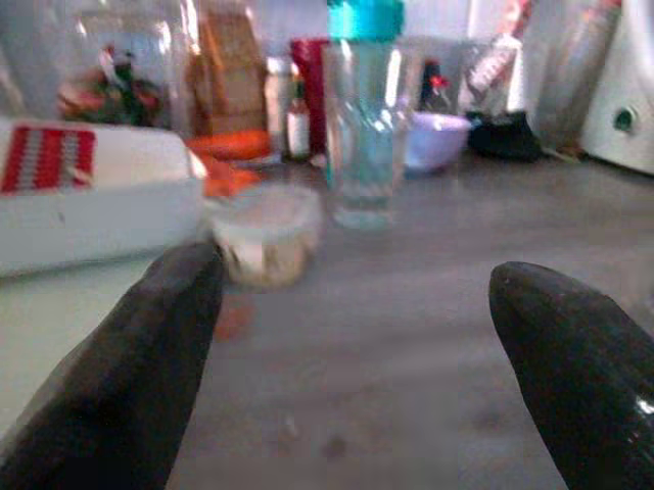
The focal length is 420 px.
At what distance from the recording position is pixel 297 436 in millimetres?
169

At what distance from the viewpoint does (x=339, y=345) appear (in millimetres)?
220

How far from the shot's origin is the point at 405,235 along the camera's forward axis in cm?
34.8

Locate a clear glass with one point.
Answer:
[360,143]

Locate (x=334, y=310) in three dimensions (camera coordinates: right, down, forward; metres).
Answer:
(0.001, 0.039, 0.249)

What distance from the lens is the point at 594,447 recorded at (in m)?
0.064

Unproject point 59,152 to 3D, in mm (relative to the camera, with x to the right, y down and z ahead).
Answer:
(-173, -59, 262)

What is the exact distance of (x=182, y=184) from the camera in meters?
0.252

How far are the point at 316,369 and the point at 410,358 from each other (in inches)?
1.88

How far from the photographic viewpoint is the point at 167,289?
7.2cm

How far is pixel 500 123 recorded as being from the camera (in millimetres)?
584

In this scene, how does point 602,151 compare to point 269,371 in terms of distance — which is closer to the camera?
point 269,371

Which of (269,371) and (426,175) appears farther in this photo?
(426,175)

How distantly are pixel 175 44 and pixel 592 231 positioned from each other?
1.769 feet

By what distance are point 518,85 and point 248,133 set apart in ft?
1.285

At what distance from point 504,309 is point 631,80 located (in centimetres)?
57.4

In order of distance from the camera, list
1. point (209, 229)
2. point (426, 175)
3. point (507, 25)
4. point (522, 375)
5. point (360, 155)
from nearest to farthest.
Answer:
point (522, 375)
point (209, 229)
point (360, 155)
point (426, 175)
point (507, 25)

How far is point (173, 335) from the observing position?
67 mm
